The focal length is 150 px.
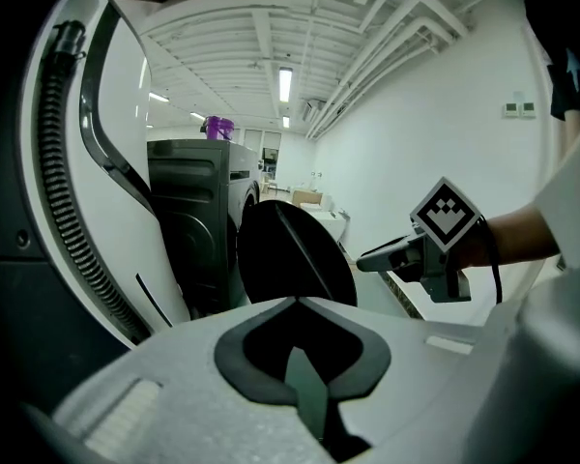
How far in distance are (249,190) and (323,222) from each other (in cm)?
152.7

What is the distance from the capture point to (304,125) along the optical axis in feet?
14.064

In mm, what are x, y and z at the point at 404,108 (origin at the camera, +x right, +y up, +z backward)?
(1190, 1284, -982)

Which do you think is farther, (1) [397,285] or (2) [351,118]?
(2) [351,118]

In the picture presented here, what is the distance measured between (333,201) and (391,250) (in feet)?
9.420

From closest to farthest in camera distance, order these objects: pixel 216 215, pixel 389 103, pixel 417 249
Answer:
1. pixel 417 249
2. pixel 216 215
3. pixel 389 103

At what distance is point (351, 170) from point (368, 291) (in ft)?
6.326

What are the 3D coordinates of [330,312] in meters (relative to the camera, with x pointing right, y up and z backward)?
(0.024, -0.049, -0.081)

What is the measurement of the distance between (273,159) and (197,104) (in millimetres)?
3219

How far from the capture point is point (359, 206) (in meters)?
1.889

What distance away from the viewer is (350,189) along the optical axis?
2.189m

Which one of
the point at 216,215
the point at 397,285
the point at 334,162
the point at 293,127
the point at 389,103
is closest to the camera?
the point at 216,215

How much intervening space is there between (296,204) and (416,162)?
2468 millimetres

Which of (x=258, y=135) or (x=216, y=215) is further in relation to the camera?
(x=258, y=135)

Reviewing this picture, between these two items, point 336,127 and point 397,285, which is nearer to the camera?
point 397,285

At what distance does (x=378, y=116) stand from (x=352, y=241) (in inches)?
70.19

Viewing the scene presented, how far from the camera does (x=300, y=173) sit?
530.3cm

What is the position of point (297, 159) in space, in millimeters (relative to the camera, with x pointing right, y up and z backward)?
(262, 2740, -5102)

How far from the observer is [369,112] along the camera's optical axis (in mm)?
1632

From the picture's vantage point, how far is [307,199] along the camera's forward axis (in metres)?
3.168

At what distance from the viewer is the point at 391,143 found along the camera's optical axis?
126.5cm

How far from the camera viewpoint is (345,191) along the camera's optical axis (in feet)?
7.740

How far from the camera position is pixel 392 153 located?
4.077ft
